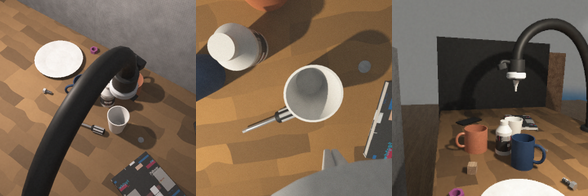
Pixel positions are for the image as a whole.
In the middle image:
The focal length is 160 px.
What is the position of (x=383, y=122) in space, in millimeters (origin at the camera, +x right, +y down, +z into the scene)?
(172, 47, 313)

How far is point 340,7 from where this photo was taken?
272mm

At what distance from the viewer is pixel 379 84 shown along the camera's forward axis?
12.10 inches

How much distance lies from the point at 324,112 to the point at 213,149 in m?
0.269

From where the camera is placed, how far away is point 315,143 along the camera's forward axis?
34.9cm

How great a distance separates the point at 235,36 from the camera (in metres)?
0.191

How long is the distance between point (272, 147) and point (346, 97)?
0.188 metres

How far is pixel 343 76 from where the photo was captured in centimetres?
30.5

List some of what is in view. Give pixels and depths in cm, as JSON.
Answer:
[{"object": "screwdriver", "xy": [278, 117], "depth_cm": 30.7}, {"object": "bottle", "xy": [237, 46], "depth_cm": 18.7}, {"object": "cup", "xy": [313, 93], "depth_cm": 31.0}, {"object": "coin", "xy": [364, 66], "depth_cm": 29.7}]

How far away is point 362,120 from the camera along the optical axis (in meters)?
0.330

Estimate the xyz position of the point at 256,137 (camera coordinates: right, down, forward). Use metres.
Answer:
(-0.079, 0.085, 0.348)

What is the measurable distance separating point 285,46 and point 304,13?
6.1 cm

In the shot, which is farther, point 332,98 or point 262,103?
point 262,103

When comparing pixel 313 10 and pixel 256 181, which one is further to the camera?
pixel 256 181

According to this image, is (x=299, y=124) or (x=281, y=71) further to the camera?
(x=299, y=124)

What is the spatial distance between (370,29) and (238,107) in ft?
0.929

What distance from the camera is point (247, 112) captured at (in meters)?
0.332

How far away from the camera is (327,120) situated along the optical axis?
332 mm
